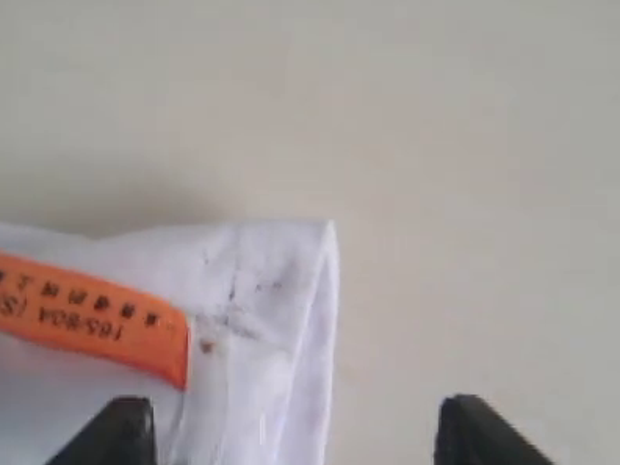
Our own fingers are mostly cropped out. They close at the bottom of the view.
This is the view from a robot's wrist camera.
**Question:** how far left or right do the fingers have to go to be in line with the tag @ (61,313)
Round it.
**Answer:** 2 in to the left.

